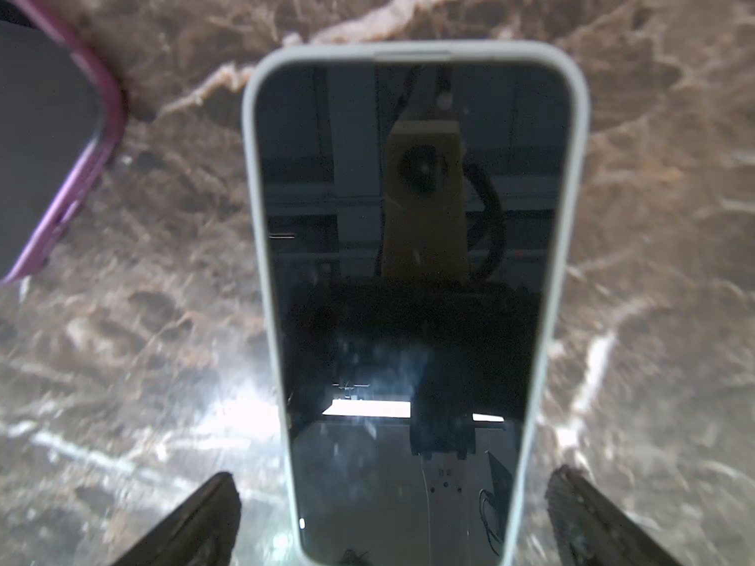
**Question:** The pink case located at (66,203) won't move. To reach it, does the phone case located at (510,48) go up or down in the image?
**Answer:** down

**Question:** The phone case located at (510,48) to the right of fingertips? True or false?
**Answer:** true

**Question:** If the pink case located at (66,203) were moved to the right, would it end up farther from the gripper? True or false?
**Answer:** false

